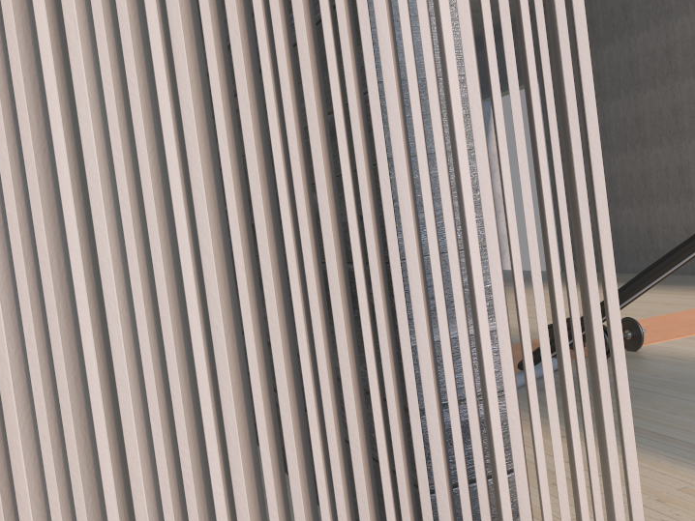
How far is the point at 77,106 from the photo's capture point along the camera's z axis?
98cm

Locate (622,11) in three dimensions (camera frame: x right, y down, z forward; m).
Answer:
(2.44, -2.22, 7.50)

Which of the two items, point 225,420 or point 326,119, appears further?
point 326,119

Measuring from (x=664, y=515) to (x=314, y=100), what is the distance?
1.57m

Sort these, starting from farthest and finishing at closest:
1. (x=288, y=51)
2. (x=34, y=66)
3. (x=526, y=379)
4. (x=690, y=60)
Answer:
(x=690, y=60) > (x=526, y=379) > (x=288, y=51) > (x=34, y=66)

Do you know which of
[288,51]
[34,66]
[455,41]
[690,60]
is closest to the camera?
[34,66]

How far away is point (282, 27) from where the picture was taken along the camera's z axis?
104cm

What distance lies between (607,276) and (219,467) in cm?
59

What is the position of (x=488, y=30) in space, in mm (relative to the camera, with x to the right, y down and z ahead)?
(187, -306, 1131)

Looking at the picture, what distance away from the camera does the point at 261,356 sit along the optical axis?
1059 millimetres

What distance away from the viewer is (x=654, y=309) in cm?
548

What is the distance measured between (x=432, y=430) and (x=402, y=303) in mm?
171

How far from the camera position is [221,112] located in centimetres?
102

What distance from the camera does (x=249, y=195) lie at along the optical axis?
2883 mm

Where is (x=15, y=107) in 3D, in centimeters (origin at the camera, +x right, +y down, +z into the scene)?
(-37, -17, 98)

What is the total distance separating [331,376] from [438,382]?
0.16 metres

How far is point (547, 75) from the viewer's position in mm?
1160

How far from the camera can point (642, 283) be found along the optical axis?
3.27 m

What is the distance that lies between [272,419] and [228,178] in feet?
0.99

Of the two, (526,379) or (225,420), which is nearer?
(225,420)

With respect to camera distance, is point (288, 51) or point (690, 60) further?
point (690, 60)

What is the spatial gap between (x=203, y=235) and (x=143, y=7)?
0.93 feet

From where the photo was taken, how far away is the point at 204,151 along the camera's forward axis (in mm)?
1031
